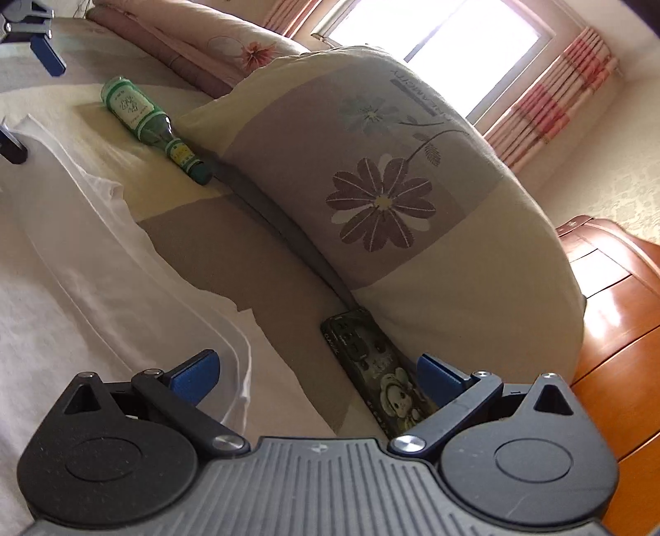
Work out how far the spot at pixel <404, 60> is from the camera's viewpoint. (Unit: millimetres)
Depth: 1819 millimetres.
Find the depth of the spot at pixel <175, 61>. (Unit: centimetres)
The depth is 56 centimetres.
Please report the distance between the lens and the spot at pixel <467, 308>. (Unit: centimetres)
Somewhere near 29 centimetres.
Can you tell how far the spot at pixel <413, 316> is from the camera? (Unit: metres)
Close to 0.31 metres.
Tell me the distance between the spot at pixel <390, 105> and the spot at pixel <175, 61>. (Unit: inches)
I get 24 inches.
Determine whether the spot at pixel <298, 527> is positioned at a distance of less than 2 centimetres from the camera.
No
